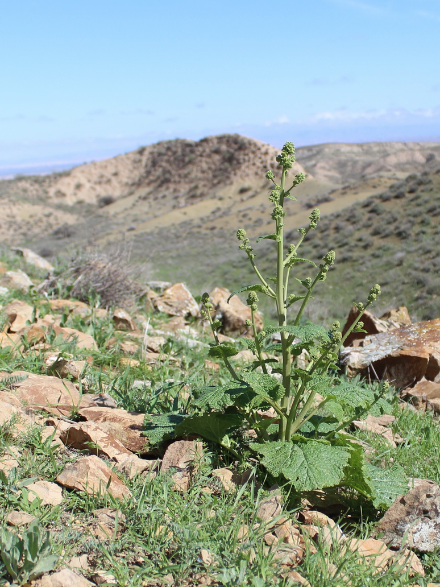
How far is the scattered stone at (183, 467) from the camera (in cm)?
234.4
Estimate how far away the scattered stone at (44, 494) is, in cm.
198.9
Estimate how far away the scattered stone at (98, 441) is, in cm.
245.7
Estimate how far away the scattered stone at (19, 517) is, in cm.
183.0
